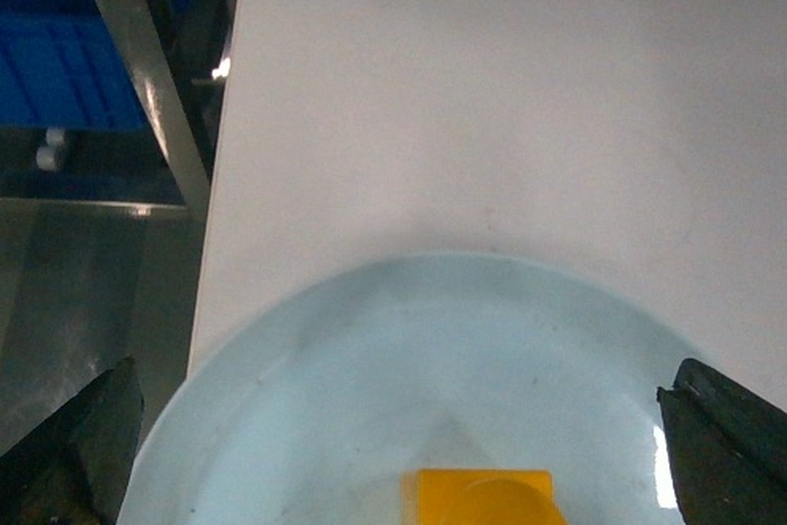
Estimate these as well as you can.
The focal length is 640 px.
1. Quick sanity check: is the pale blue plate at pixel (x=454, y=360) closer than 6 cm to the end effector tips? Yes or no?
no
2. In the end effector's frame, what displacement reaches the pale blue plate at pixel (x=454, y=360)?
2.5 cm to the right, 5.5 cm down, 7.2 cm forward
